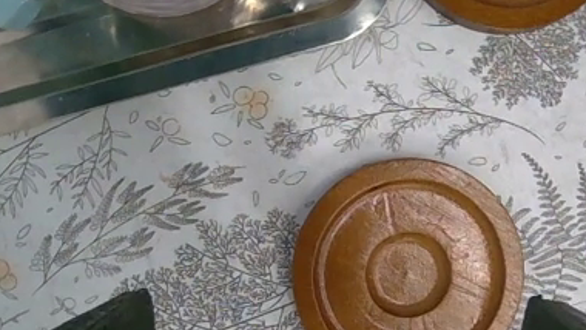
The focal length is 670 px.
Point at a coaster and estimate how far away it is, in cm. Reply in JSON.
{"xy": [409, 270], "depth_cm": 31.4}
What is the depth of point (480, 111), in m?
0.317
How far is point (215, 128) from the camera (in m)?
0.311
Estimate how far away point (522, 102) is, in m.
0.318
